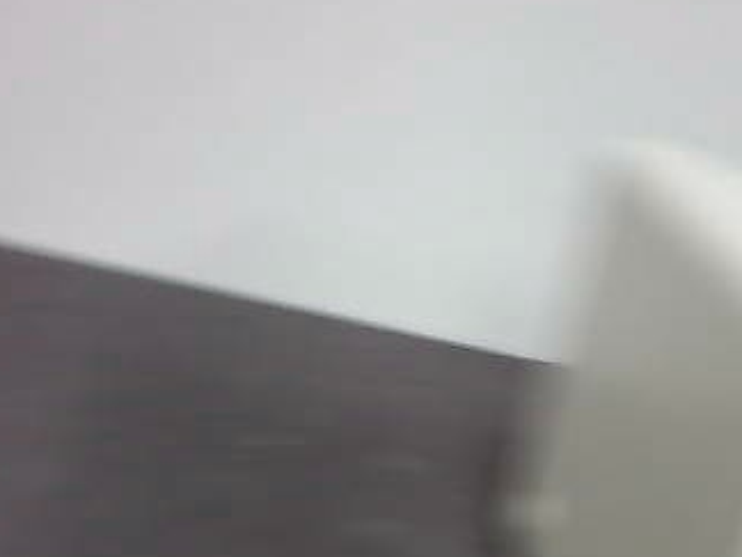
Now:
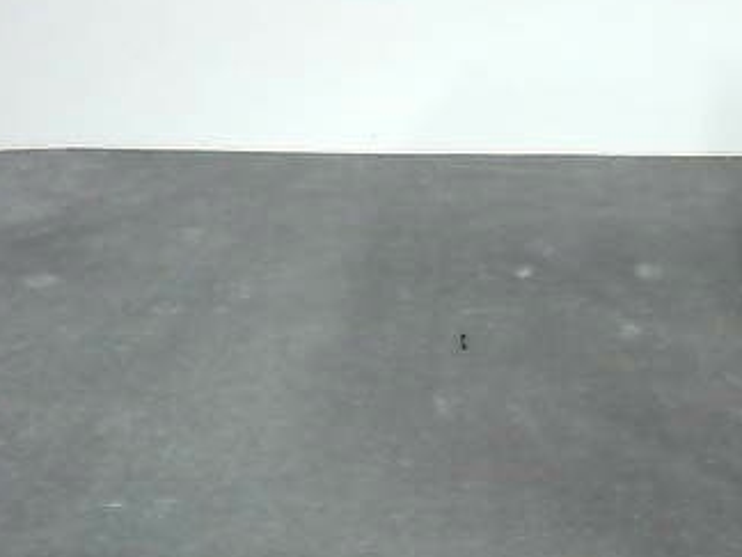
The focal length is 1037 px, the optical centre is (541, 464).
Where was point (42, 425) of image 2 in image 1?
out of view
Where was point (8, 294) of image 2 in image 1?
out of view
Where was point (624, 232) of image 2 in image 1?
[370, 416]
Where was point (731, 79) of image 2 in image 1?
[489, 286]
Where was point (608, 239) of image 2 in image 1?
[353, 420]
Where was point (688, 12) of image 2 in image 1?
[460, 220]
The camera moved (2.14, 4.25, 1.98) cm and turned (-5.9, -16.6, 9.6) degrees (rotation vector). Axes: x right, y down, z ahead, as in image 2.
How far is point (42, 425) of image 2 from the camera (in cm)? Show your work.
In image 1: out of view, so can't triangulate
Depth by eye ≈ 40.1 cm
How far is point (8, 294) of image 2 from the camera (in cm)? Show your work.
In image 1: out of view, so can't triangulate
Depth by eye ≈ 50.2 cm
